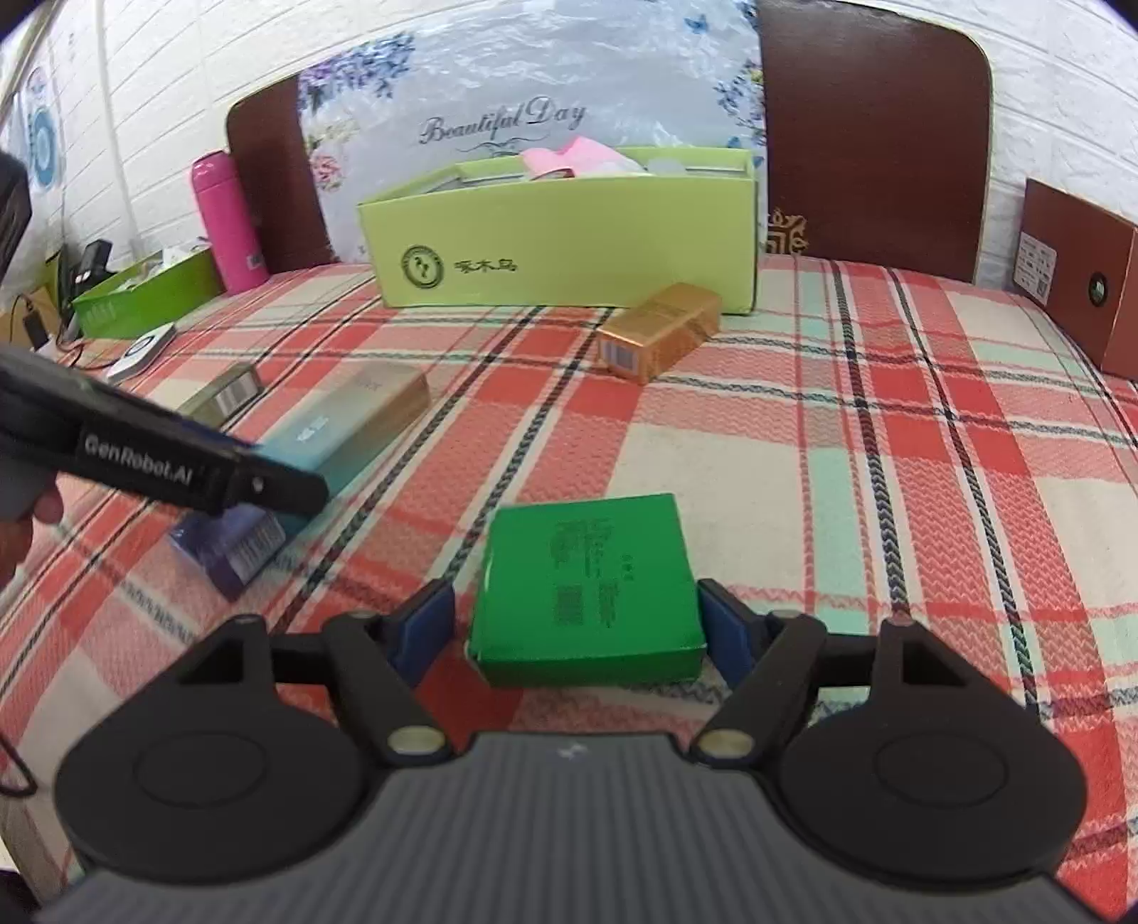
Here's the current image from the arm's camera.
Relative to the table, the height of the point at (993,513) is 0.0 cm.
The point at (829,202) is 5.3 cm above the table.
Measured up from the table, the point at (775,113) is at 12.9 cm.
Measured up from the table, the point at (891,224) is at 4.2 cm.
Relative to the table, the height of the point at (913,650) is 6.5 cm.
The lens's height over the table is 14.2 cm.
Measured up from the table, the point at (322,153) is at 13.4 cm.
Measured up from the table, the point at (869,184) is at 7.5 cm.
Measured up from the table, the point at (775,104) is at 13.7 cm.
